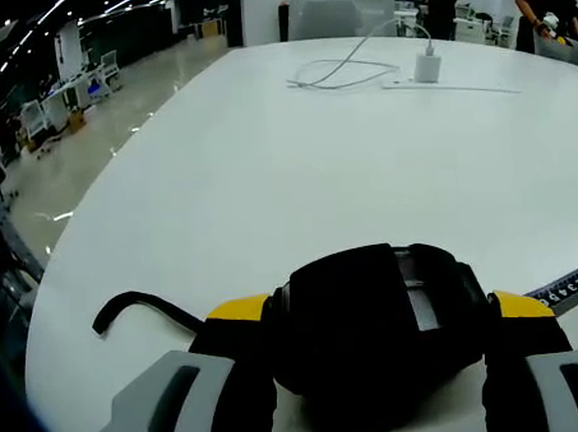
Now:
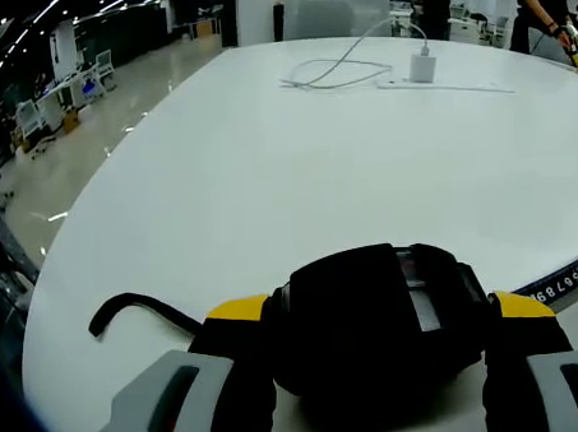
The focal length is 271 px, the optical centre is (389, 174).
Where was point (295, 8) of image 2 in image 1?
[300, 8]
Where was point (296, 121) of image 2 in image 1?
[301, 121]
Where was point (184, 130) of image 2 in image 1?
[189, 130]
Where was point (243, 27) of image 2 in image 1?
[248, 27]
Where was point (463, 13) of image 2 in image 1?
[469, 12]
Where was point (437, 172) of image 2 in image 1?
[441, 172]
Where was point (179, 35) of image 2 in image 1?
[184, 35]
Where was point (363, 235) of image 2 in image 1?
[366, 235]
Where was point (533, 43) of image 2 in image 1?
[539, 44]
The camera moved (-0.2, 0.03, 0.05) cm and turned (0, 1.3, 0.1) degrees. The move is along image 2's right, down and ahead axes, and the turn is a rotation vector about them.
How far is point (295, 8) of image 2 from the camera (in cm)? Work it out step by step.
Match in image 1: (300, 8)
Lens distortion: too large to triangulate
Depth ≈ 86.0 cm
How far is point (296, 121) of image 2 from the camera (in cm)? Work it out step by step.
Match in image 1: (301, 121)
Lens distortion: small
Without the rotation = (301, 121) rotated by (0, -1.3, -0.1) degrees = (294, 121)
Parallax in x = 294 - 296 = -2 px, too small to triangulate
Depth ≈ 32.9 cm
